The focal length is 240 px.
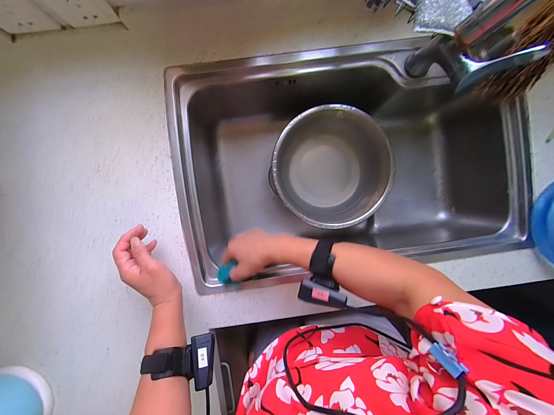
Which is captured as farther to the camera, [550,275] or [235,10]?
[550,275]

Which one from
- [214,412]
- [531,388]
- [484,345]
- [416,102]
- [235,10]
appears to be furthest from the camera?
[416,102]

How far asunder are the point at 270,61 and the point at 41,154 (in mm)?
473

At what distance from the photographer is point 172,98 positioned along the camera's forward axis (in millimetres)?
474

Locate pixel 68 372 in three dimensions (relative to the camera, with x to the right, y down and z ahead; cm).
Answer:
(-41.2, 32.7, 48.2)

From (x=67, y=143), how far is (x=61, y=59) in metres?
0.15

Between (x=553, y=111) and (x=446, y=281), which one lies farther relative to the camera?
(x=553, y=111)

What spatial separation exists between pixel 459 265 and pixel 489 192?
0.642 feet

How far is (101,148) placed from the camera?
1.535 feet

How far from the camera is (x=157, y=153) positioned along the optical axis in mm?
473

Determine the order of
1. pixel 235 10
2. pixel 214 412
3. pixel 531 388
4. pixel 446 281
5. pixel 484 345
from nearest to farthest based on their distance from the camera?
pixel 531 388 < pixel 484 345 < pixel 446 281 < pixel 235 10 < pixel 214 412

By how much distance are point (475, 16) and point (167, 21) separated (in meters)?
0.46

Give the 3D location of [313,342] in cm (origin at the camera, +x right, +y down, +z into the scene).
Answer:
(6.2, 23.4, 42.1)

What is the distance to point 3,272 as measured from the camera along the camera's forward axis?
0.47 m

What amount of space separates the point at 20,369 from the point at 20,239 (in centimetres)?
24.4

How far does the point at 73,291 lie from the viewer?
47.6 centimetres

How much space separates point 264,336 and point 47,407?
44.4 cm

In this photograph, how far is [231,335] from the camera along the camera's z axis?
37.92 inches

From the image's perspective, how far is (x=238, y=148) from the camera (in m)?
0.68

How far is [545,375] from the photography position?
0.18m

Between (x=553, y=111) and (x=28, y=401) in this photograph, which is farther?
(x=553, y=111)

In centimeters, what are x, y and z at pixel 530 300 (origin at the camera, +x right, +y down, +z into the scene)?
(91.2, 33.6, 87.8)

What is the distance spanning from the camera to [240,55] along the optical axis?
1.551ft
